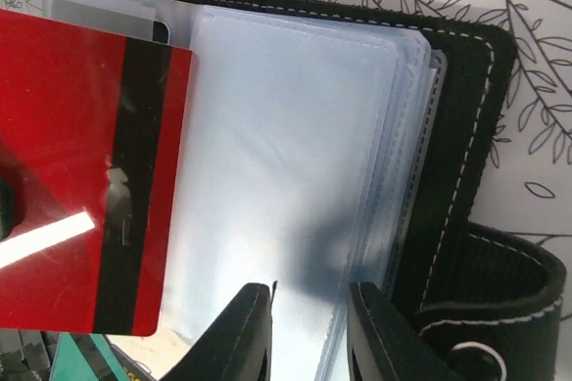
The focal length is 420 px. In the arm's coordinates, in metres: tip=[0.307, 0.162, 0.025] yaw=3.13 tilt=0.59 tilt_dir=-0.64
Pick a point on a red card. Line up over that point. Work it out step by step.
Red card: at (71, 90)
Going straight down, the gripper lands at: (326, 295)
Offset right in the picture ≈ -0.056 m
Offset up in the picture ≈ 0.049 m
Picture right, in the arm's axes = (cos(yaw), sin(yaw)) = (cos(3.13), sin(3.13)) = (-1.000, 0.012)
Picture up, in the arm's axes = (-sin(yaw), cos(yaw)) = (-0.012, -1.000)
Move = offset right × picture right + offset up × picture up = -0.056 × (-1.000, 0.012) + 0.049 × (-0.012, -1.000) = (0.055, -0.050) m
Goal = tip + move = (0.307, 0.162) + (0.055, -0.050) = (0.362, 0.112) m
Distance to move = √(0.055² + (-0.050)²) = 0.074 m
Lined up already (within 0.02 m)? 0.074 ≥ 0.02, so no
